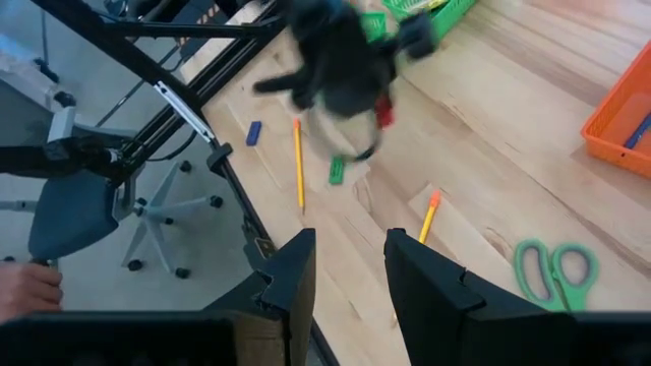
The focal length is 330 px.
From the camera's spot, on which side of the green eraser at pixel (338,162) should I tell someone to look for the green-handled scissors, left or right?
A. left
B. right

B.

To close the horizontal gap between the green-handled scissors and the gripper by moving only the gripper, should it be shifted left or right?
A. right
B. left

A.

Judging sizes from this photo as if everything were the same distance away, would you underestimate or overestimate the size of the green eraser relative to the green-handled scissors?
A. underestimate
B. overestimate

A.

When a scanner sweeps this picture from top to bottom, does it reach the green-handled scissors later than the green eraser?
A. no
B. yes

B.

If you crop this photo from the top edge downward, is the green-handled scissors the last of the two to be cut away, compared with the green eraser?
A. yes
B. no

A.

